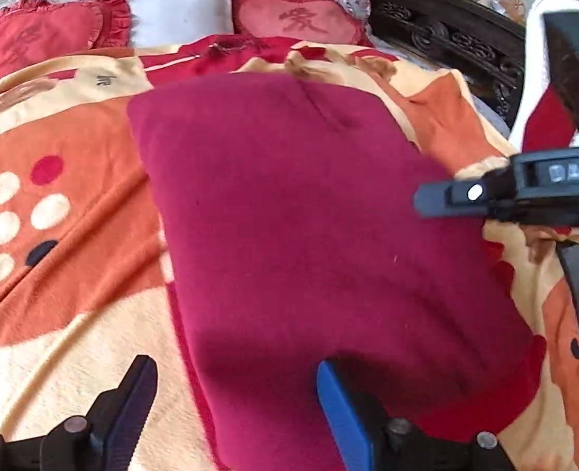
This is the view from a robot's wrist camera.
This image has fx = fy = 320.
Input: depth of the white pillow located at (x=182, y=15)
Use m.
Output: roughly 0.584 meters
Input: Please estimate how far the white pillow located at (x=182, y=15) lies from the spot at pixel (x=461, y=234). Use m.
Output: roughly 0.747 meters
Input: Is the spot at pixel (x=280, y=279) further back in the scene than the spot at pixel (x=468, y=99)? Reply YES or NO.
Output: NO
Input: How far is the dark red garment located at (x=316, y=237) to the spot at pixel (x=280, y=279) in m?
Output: roughly 0.027 meters
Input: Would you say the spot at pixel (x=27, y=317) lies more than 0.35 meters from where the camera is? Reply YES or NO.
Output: NO
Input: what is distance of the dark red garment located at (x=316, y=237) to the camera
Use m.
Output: roughly 0.147 meters
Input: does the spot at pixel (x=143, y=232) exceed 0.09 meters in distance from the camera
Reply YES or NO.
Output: YES
